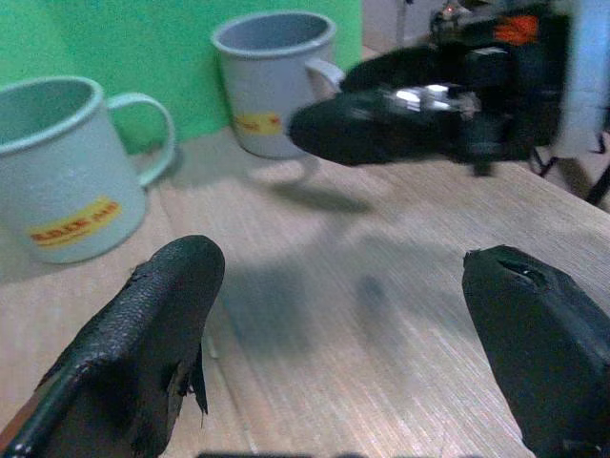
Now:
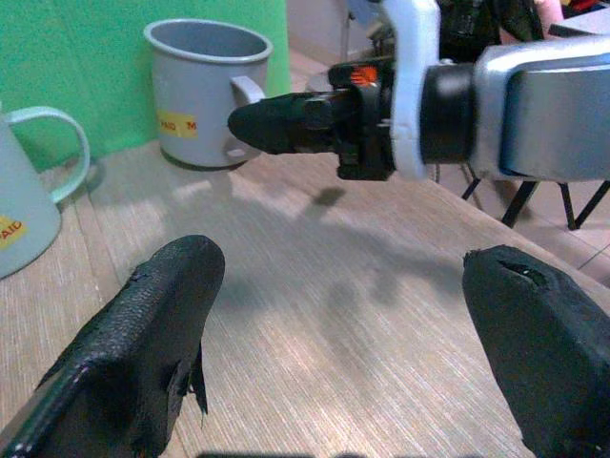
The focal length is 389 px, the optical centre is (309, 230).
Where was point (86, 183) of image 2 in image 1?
[168, 168]
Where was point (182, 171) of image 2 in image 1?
[256, 158]
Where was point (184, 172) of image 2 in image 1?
[258, 159]
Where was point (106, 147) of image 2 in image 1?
[185, 132]
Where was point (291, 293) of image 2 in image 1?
[373, 279]
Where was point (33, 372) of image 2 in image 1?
hidden
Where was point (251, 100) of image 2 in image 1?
[333, 82]
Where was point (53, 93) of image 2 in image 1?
[141, 81]
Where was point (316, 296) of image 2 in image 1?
[401, 283]
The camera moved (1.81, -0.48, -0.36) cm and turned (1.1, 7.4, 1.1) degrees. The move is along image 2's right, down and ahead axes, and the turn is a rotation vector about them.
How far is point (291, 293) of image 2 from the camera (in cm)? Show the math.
In image 1: (373, 279)
Lens distortion: small
Corrected for the turn = (373, 279) rotated by (-1.1, -7.4, -1.1) degrees = (323, 285)
Parallax in x = 323 - 291 = 32 px
Pixels from centre = 323 - 309 = 14 px
Depth = (focal length * move right - pixels from centre * move ahead) / parallax = (389 * 1.81 - 14 * (-0.36)) / 32 = (704.09 - (-5.04)) / 32 = 709.13 / 32 = 22.2 cm
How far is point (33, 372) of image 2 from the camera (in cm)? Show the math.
In image 1: hidden, so can't triangulate
Depth by eye ≈ 18.3 cm
